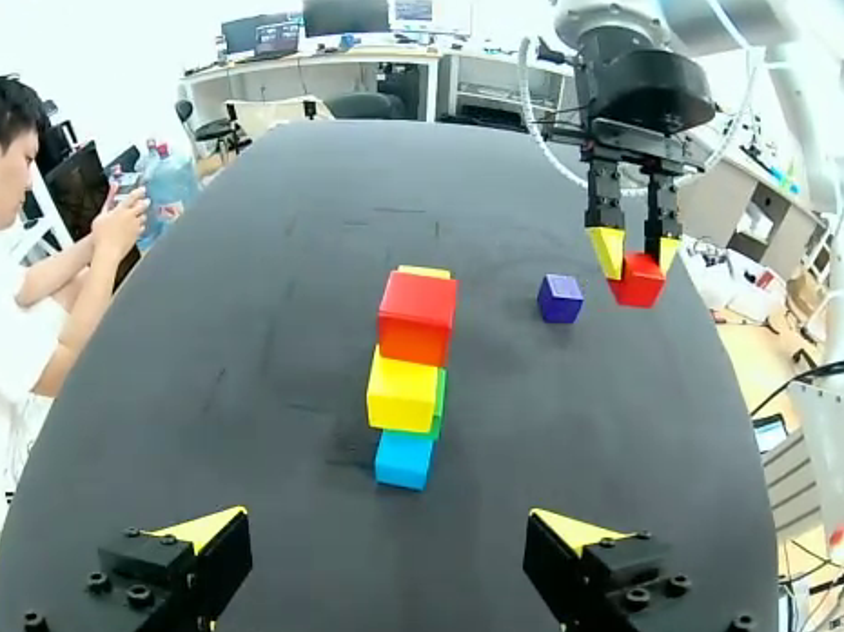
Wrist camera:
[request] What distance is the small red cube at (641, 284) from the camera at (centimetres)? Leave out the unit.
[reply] 21.2
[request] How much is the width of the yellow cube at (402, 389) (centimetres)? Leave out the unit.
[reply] 3.1
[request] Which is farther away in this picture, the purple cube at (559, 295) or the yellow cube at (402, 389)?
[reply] purple cube
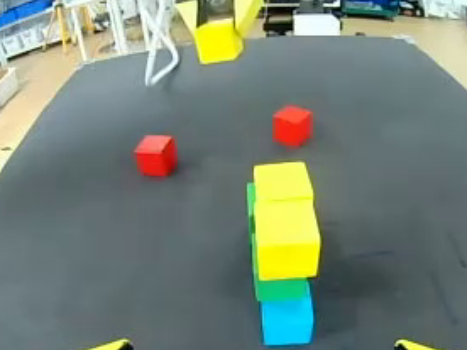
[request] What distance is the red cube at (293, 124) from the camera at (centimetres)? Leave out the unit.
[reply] 35.3
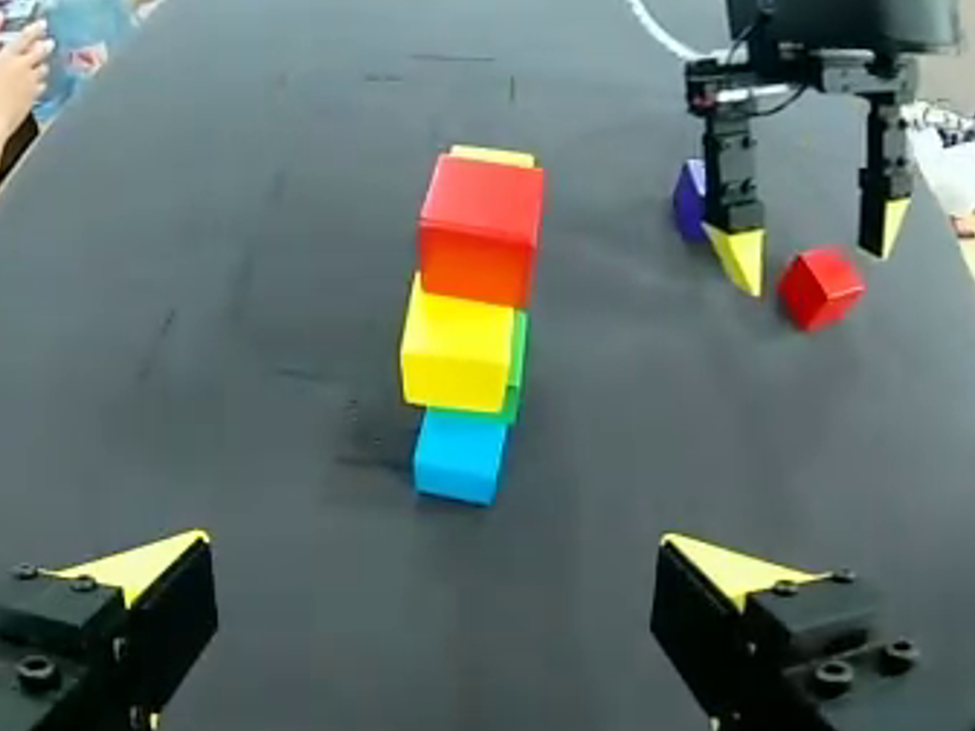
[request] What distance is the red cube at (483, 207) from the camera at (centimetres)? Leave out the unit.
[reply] 16.1
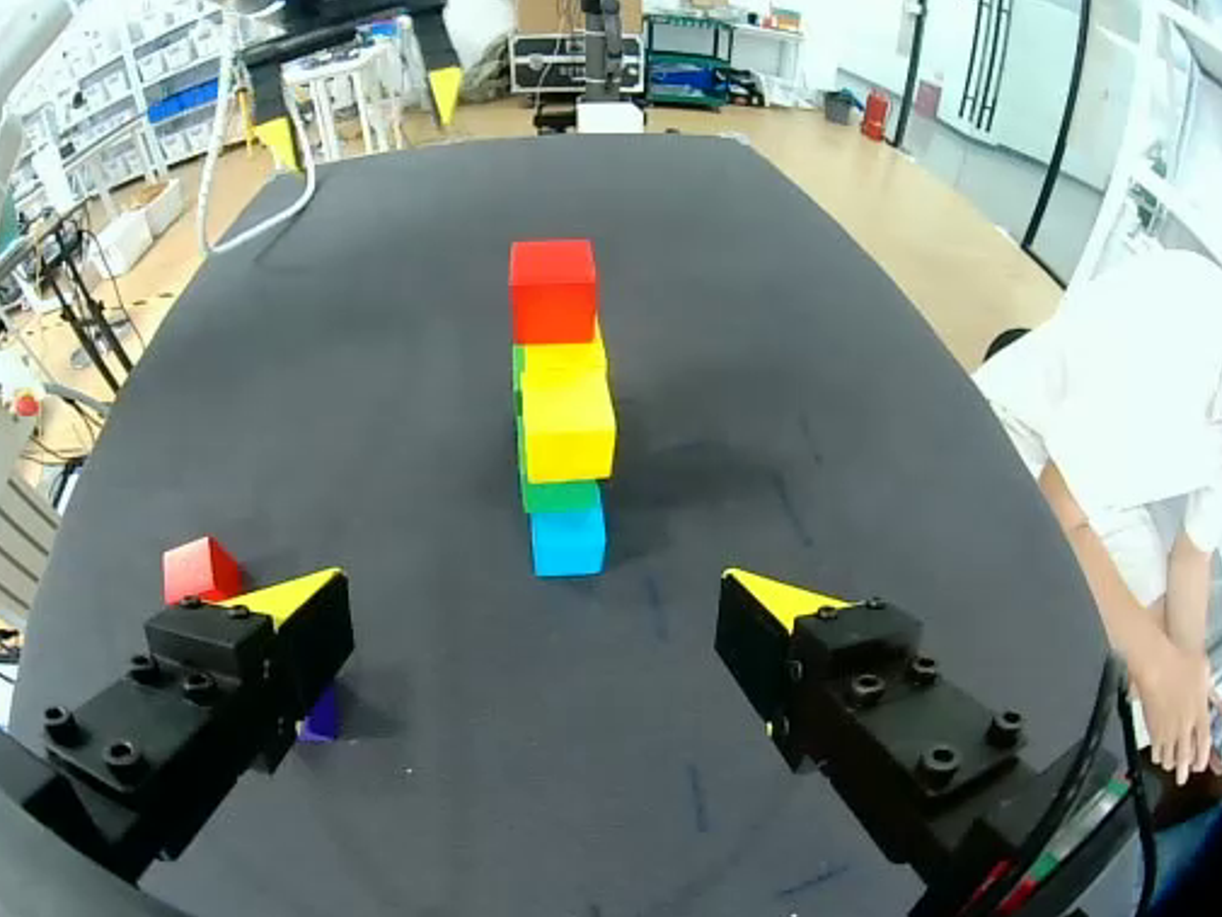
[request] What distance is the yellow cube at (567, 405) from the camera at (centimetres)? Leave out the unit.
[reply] 17.5
